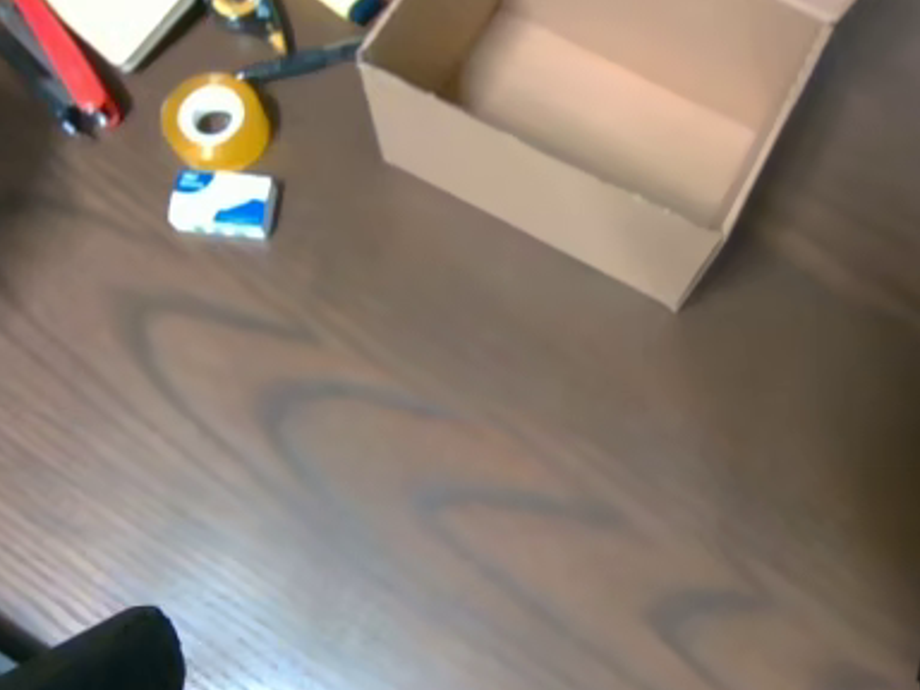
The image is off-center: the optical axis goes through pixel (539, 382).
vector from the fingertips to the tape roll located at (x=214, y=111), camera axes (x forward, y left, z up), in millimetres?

(351, 187, 191)

